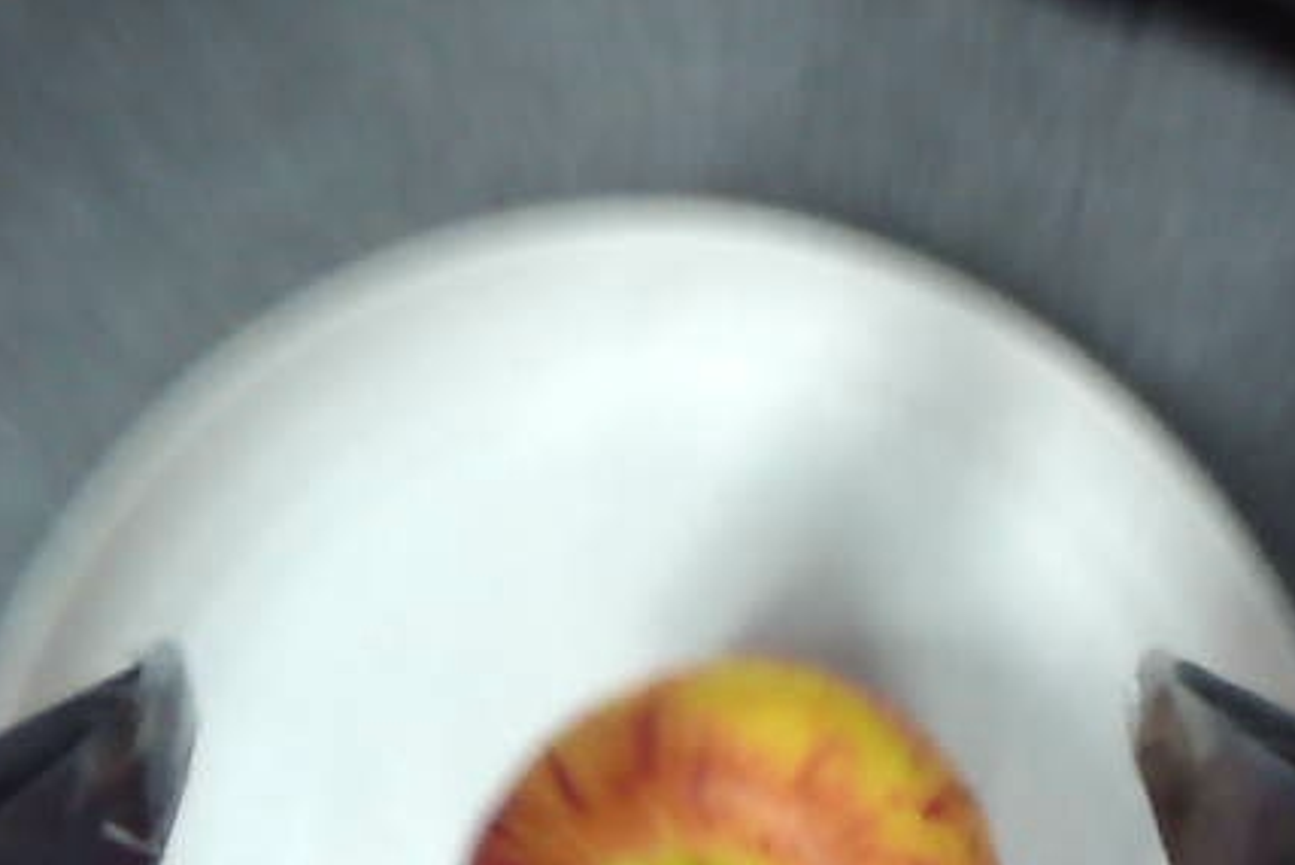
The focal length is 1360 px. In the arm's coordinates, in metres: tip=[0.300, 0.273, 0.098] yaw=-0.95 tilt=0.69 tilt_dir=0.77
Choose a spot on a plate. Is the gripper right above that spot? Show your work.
Plate: at (559, 453)
Spot straight below the gripper: (691, 714)
Gap right in the picture ≈ -0.027 m
Gap up in the picture ≈ 0.048 m
Picture right, in the arm's axes = (cos(yaw), sin(yaw)) = (cos(-0.95), sin(-0.95)) = (0.582, -0.813)
Picture up, in the arm's axes = (-sin(yaw), cos(yaw)) = (0.813, 0.582)
Move = gap right × picture right + gap up × picture up = -0.027 × (0.582, -0.813) + 0.048 × (0.813, 0.582) = (0.023, 0.050) m
New position = tip + move = (0.300, 0.273) + (0.023, 0.050) = (0.323, 0.323) m
Length of the move = √(0.023² + 0.050²) = 0.055 m
Lined up (within 0.02 m)? 0.055 ≥ 0.02, so no
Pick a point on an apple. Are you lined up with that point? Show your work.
Apple: at (747, 863)
Spot straight below the gripper: (691, 714)
Gap right in the picture ≈ 0.006 m
Gap up in the picture ≈ -0.015 m
Picture right, in the arm's axes = (cos(yaw), sin(yaw)) = (cos(-0.95), sin(-0.95)) = (0.582, -0.813)
Picture up, in the arm's axes = (-sin(yaw), cos(yaw)) = (0.813, 0.582)
Move = gap right × picture right + gap up × picture up = 0.006 × (0.582, -0.813) + (-0.015) × (0.813, 0.582) = (-0.009, -0.014) m
New position = tip + move = (0.300, 0.273) + (-0.009, -0.014) = (0.291, 0.259) m
Length of the move = √((-0.009)² + (-0.014)²) = 0.017 m
Lined up (within 0.02 m)? 0.017 < 0.02, so yes
